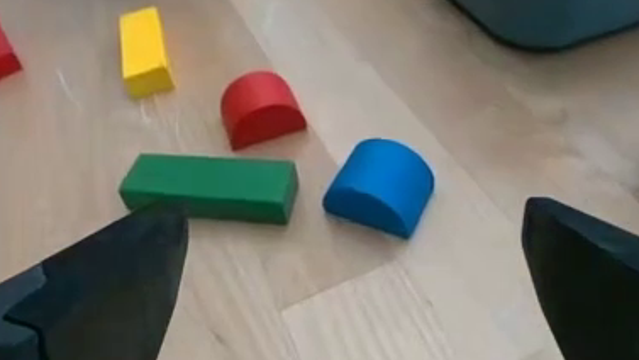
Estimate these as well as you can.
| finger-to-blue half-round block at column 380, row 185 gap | 9.9 centimetres |
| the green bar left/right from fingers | 4.9 centimetres to the left |
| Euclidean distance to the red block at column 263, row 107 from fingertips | 14.8 centimetres |
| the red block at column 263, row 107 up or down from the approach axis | down |
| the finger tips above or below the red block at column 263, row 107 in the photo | below |
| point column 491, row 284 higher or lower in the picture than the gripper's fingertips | lower |
